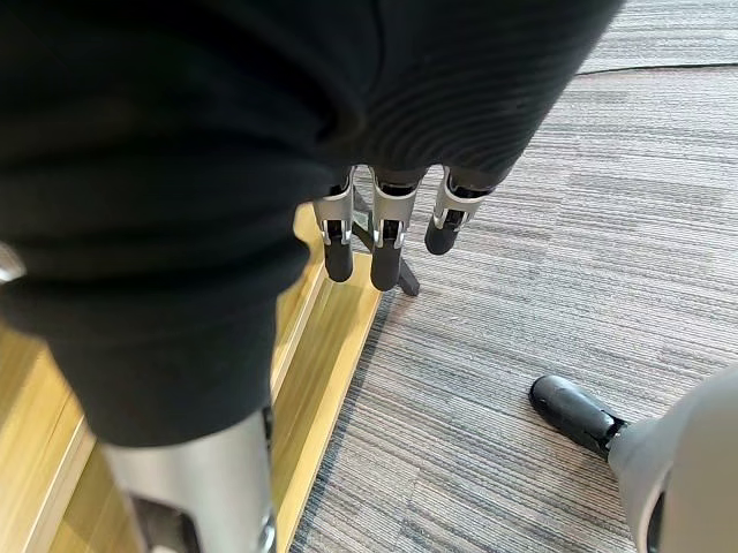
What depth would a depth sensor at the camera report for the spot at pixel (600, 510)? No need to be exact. About 45 cm
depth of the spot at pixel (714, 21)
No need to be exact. About 56 cm
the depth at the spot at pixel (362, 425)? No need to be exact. About 59 cm
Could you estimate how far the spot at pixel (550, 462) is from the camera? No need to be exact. About 48 cm
